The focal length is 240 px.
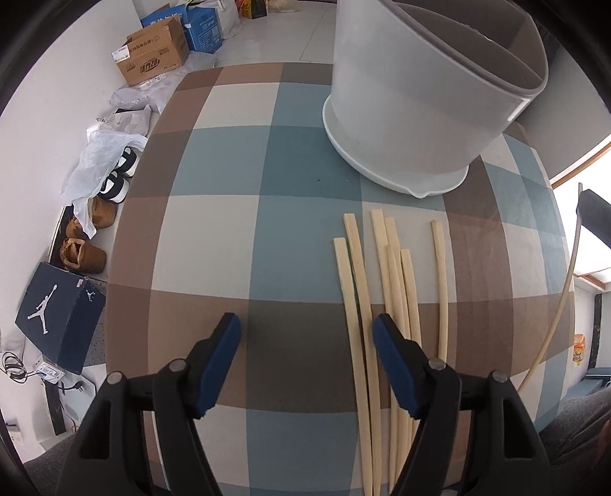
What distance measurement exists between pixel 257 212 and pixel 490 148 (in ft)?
0.770

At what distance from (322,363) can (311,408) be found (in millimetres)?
27

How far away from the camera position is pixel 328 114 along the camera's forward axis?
13.2 cm

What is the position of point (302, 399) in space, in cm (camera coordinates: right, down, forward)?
(-0.2, 7.5, 11.1)

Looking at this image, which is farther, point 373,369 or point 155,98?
point 155,98

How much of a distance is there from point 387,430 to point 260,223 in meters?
0.145

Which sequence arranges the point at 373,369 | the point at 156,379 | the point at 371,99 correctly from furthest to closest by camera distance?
1. the point at 373,369
2. the point at 371,99
3. the point at 156,379

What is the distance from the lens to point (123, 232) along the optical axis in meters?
0.128

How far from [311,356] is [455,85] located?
0.141 metres

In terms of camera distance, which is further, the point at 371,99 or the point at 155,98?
the point at 155,98

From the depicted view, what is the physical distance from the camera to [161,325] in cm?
11.6

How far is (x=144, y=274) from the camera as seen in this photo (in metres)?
0.123

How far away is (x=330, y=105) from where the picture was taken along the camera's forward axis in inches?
5.12

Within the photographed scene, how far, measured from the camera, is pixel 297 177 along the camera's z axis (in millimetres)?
142

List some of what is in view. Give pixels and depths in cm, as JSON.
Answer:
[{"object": "desk", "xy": [214, 229], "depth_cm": 13.2}]

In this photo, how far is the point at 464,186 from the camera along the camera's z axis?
5.84 inches

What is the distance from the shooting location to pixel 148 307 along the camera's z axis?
4.65 inches

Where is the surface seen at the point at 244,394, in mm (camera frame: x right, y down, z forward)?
(-33, 73, 110)
